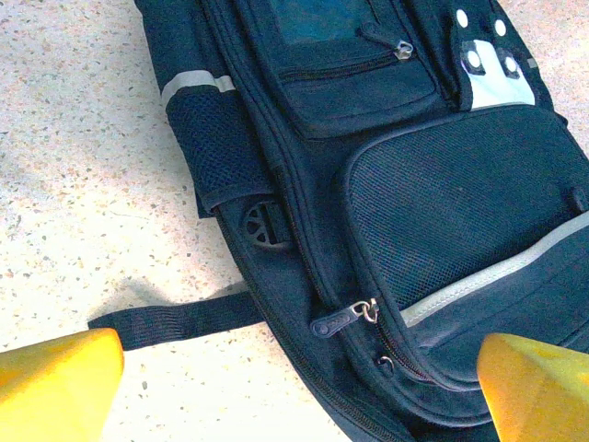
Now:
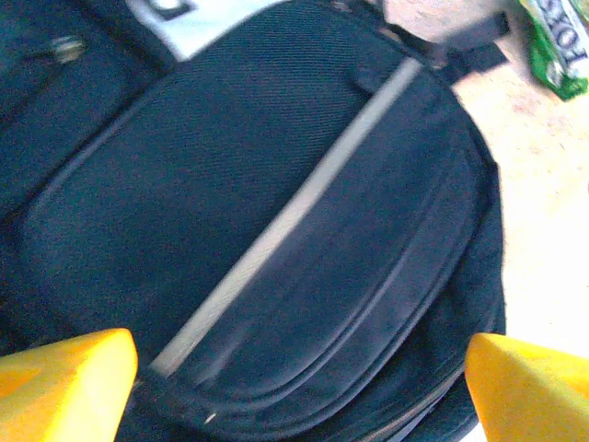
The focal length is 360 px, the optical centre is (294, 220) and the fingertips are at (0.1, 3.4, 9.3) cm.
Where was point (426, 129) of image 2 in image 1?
out of view
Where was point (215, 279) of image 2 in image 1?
[452, 278]
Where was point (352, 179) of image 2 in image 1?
[550, 263]
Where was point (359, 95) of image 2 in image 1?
[568, 206]
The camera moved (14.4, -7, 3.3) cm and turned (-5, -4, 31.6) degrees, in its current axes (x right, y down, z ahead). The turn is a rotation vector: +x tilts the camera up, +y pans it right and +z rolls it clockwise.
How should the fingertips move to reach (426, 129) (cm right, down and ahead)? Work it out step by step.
Match in image 1: out of view, so can't triangulate
Depth ≈ 21.5 cm
Right of the camera = (x - centre x) · depth / focal length = (426 - 294) · 21.5 / 360 = 7.9 cm
Down from the camera = (y - centre y) · depth / focal length = (129 - 220) · 21.5 / 360 = -5.4 cm
Offset = (right, down, depth) - fingertips = (7.9, -5.4, 21.5) - (0.1, 3.4, 9.3) = (7.8, -8.8, 12.2) cm
Would the fingertips close on that exact spot? no
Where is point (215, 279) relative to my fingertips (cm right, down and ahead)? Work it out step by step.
Match in image 1: (452, 278)
Lens distortion: small
With the camera's turn undone = (452, 278) rotated by (5, 4, -31.6) degrees = (481, 148)
Disparity in x = 481 - 215 = 266 px
Pixels from centre = 481 - 294 = 187 px
Depth = (focal length · move right - pixels from centre · move ahead) / disparity = (360 · 14.4 - 187 · 3.3) / 266 = (5184 - 617.1) / 266 = 4566.9 / 266 = 17.2 cm
Right of the camera = (x - centre x) · depth / focal length = (215 - 294) · 17.2 / 360 = -3.8 cm
Down from the camera = (y - centre y) · depth / focal length = (279 - 220) · 17.2 / 360 = 2.8 cm
Offset = (right, down, depth) - fingertips = (-3.8, 2.8, 17.2) - (0.1, 3.4, 9.3) = (-3.9, -0.6, 7.9) cm
Would the fingertips close on that exact spot? no
